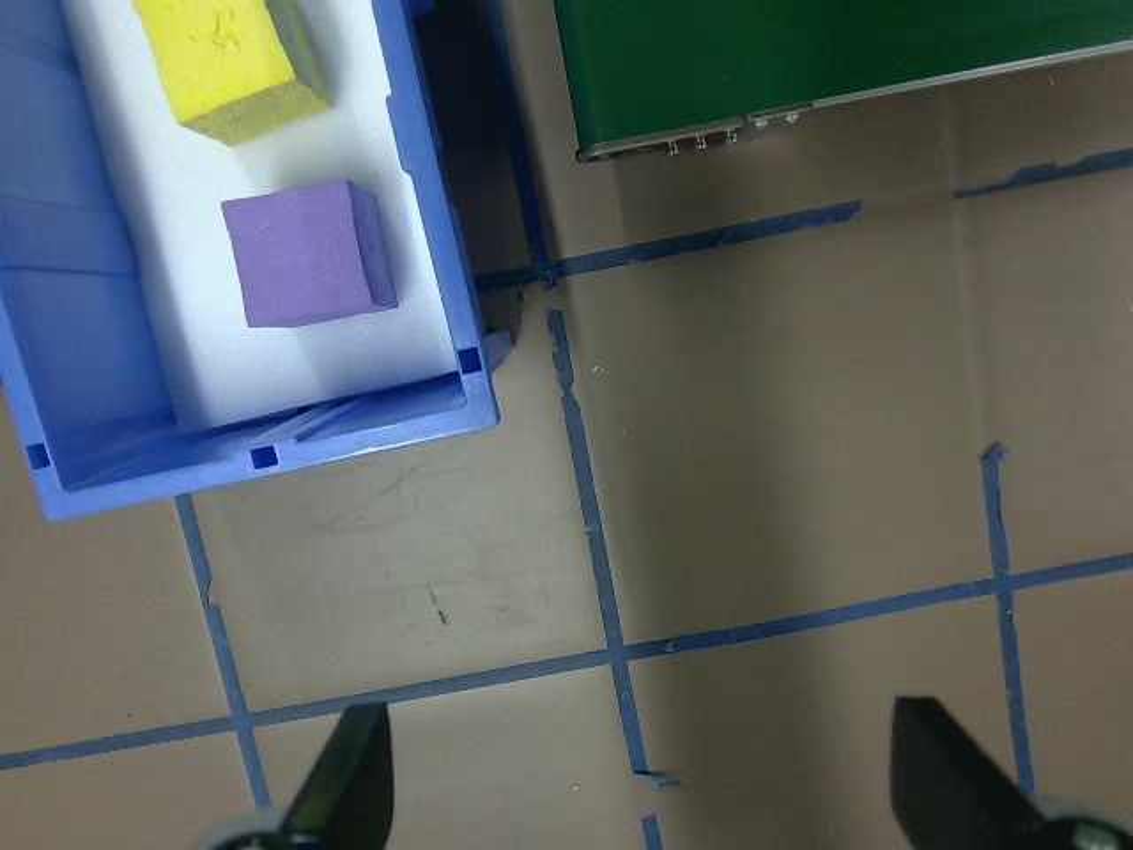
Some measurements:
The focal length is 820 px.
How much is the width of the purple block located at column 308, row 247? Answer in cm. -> 7.3 cm
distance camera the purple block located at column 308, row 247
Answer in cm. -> 39.7 cm
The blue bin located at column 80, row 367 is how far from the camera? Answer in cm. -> 39.5 cm
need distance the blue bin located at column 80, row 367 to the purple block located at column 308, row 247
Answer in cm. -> 12.5 cm
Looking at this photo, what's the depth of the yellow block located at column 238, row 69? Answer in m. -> 0.384 m
